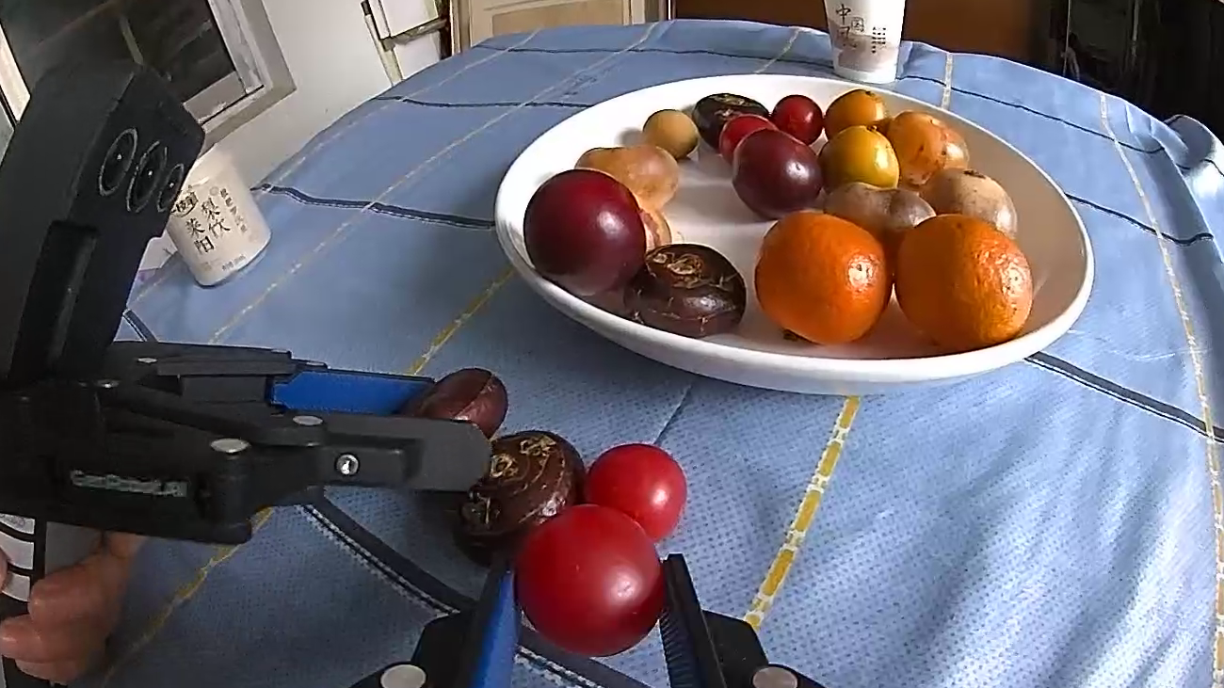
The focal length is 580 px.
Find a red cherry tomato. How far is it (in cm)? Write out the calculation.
Position in the image: (585, 571)
Edges: (546, 521), (637, 642)
Apparent size = √((637 - 546)² + (642 - 521)²) = 151 px
Real size ≈ 3.1 cm
Distance = focal length · real size / apparent size = 580 · 3.1 / 151 = 11.9 cm
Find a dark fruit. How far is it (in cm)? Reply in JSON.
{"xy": [585, 232], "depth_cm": 16.7}
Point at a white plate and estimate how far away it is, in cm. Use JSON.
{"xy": [705, 215], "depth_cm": 25.0}
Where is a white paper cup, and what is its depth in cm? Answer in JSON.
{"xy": [861, 10], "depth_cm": 32.0}
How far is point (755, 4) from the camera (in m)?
0.981
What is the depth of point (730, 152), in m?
0.256
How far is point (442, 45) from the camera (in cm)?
138.4
